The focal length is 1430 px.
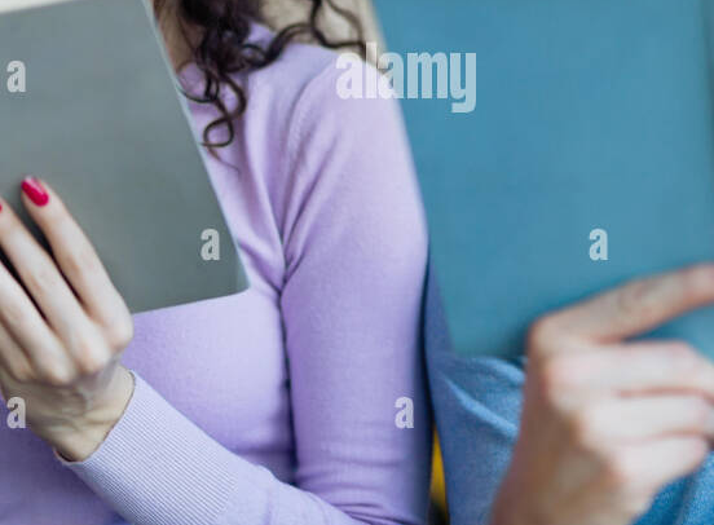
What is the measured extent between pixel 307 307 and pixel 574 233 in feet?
1.47

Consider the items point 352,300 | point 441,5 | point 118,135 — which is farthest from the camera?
point 352,300

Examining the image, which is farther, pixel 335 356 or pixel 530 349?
pixel 335 356

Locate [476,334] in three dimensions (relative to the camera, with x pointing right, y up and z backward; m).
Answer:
(0.07, -0.04, -0.83)

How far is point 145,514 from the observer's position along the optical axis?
1087mm

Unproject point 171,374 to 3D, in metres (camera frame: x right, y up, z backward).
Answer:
(-0.15, -0.09, -1.21)

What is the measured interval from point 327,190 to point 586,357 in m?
0.47

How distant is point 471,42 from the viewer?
746 mm

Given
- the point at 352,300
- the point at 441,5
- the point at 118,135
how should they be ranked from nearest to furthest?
the point at 441,5 < the point at 118,135 < the point at 352,300

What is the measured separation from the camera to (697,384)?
0.78 m

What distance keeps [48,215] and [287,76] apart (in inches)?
15.3

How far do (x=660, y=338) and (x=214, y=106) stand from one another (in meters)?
0.59

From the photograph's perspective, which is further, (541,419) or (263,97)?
(263,97)

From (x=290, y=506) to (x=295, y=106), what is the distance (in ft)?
1.14

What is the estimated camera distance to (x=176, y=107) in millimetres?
906

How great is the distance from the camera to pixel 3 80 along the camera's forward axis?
897 mm

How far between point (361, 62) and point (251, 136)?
14cm

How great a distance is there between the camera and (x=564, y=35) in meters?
0.73

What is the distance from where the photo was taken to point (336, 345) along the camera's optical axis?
1.18 meters

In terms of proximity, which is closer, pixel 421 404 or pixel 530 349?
pixel 530 349

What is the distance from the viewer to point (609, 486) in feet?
2.57

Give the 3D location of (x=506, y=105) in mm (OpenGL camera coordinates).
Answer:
(80, 85, -765)

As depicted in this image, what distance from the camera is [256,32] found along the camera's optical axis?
1.35m
